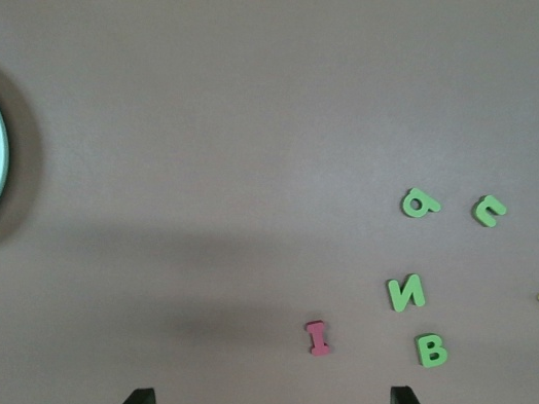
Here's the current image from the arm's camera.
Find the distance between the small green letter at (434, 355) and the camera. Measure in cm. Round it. 39cm
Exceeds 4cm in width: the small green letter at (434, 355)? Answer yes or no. no
